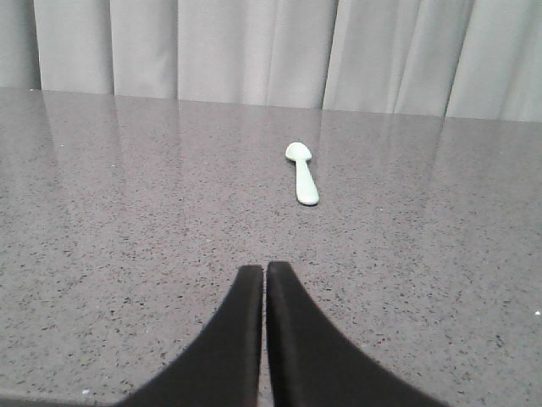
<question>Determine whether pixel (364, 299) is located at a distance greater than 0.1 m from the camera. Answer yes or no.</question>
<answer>Yes.</answer>
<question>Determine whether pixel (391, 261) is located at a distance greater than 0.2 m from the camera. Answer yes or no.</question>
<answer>Yes.</answer>
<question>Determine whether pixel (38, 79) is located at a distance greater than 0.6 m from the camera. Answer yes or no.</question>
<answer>Yes.</answer>
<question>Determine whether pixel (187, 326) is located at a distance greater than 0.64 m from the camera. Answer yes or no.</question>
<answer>No.</answer>
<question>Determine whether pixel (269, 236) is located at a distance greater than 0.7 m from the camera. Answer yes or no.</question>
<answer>No.</answer>
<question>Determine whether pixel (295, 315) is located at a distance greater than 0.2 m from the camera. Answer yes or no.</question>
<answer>No.</answer>
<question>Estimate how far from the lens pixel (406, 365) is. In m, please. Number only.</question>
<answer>0.239</answer>
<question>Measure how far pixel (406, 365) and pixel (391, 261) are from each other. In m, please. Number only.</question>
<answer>0.106</answer>
